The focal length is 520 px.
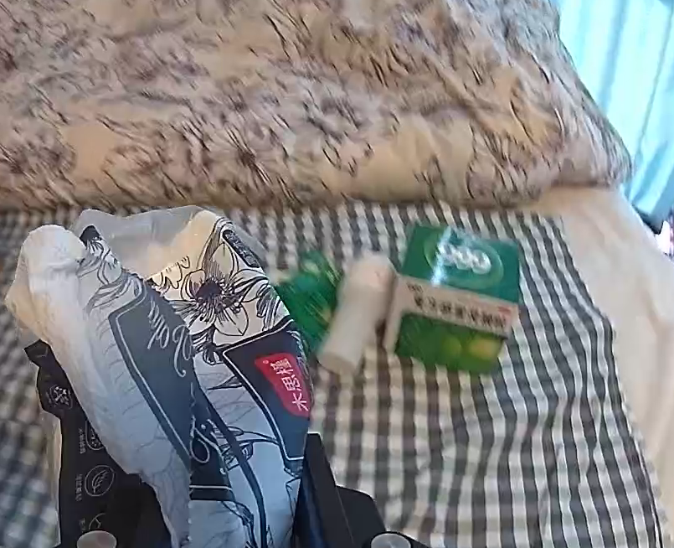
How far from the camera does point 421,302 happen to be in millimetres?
365

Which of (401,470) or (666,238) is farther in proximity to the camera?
(666,238)

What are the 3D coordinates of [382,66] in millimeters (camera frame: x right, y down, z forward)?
(62, -250, 593)

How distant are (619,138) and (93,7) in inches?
32.82

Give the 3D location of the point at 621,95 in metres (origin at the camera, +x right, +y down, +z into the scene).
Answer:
(0.896, -0.551, 1.352)

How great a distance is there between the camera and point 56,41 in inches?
26.92

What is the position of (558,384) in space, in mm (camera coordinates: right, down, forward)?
(174, 80, 368)

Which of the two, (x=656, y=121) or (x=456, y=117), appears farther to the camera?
(x=656, y=121)

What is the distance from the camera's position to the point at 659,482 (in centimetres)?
30.9

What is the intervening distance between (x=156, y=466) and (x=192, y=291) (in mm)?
41

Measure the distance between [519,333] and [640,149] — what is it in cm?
144.1

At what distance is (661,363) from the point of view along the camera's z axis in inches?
15.83

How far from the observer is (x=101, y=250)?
111 mm

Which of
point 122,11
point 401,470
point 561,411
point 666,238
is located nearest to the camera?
point 401,470

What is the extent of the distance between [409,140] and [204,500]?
48.8cm

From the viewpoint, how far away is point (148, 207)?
542mm

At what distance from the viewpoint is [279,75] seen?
60.1 cm

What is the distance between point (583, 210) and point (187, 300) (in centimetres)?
60.1

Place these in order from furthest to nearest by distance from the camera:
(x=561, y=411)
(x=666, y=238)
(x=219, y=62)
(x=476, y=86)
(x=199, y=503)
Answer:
1. (x=666, y=238)
2. (x=219, y=62)
3. (x=476, y=86)
4. (x=561, y=411)
5. (x=199, y=503)

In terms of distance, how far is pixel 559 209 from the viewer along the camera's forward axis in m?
0.59

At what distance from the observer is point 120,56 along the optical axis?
662 mm

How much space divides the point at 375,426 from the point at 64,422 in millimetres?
263

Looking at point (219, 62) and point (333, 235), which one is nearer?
point (333, 235)
